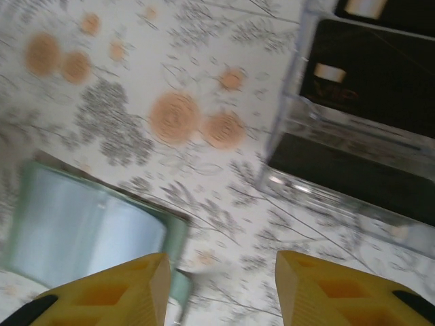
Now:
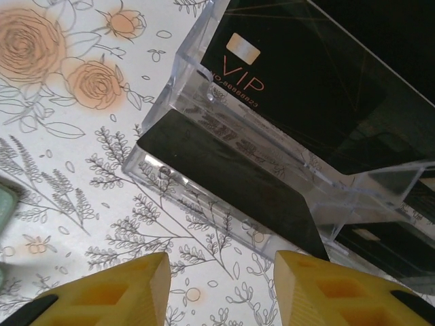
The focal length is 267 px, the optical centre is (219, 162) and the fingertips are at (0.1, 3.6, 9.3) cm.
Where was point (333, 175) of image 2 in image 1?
out of view
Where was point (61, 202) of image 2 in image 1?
[215, 222]
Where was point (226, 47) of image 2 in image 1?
[314, 74]
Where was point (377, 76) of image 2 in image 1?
out of view
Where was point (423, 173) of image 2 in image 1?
out of view
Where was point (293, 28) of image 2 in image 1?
[364, 48]
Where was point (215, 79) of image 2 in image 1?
[313, 100]
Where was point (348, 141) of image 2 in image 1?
out of view
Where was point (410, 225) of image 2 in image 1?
out of view
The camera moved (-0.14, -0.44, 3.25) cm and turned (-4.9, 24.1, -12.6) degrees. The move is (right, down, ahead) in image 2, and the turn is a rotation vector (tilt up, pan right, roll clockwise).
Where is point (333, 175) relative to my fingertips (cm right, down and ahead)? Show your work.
Match in image 1: out of view, so can't triangulate
Depth ≈ 17.1 cm
Right of the camera = (x − centre x) × depth ÷ focal length = (333 − 219) × 17.1 ÷ 267 = 7.3 cm
Down from the camera = (y − centre y) × depth ÷ focal length = (175 − 162) × 17.1 ÷ 267 = 0.8 cm
From the fingertips = (right, down, depth) − fingertips = (7.3, 0.8, 17.1) − (0.1, 3.6, 9.3) = (7.2, -2.8, 7.8) cm
Would closing now pinch that exact spot? no
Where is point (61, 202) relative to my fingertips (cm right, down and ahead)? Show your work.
Match in image 1: (215, 222)
Lens distortion: small, but the shift is too small to rely on once the turn is undone
Depth ≈ 15.0 cm
Right of the camera = (x − centre x) × depth ÷ focal length = (61 − 219) × 15.0 ÷ 267 = -8.9 cm
Down from the camera = (y − centre y) × depth ÷ focal length = (202 − 162) × 15.0 ÷ 267 = 2.2 cm
From the fingertips = (right, down, depth) − fingertips = (-8.9, 2.2, 15.0) − (0.1, 3.6, 9.3) = (-9.0, -1.4, 5.7) cm
Would closing now pinch that exact spot? no
